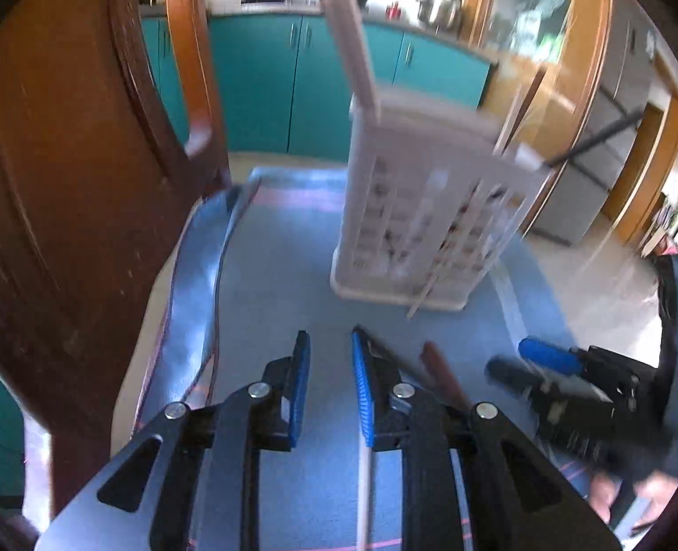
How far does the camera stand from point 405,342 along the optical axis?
8.20 inches

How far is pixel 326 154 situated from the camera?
1.202 metres

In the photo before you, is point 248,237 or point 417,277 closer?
point 417,277

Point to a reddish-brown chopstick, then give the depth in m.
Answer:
(443, 376), 0.190 m

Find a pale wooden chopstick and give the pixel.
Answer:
(508,122)

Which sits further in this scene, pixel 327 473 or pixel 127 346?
pixel 327 473

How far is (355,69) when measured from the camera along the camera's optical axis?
0.332ft

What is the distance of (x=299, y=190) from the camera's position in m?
0.298

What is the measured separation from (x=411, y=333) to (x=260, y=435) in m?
0.172

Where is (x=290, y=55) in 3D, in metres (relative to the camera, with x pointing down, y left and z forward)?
(-0.895, 0.187, 0.838)

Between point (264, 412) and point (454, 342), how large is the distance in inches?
7.34

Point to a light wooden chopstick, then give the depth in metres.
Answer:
(364, 488), 0.130 metres

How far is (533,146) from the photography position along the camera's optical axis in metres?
0.677

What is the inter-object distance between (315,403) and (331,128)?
47.04 inches

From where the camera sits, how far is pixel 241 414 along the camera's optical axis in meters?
0.065

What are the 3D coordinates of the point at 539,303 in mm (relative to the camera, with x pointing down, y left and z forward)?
(32, -225, 246)

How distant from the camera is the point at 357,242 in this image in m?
0.189

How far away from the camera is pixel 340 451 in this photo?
0.145m

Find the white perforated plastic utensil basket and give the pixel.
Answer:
(430,216)

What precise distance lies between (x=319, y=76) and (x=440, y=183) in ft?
3.598

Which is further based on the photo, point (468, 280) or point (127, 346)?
point (468, 280)

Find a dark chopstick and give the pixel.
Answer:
(595, 138)
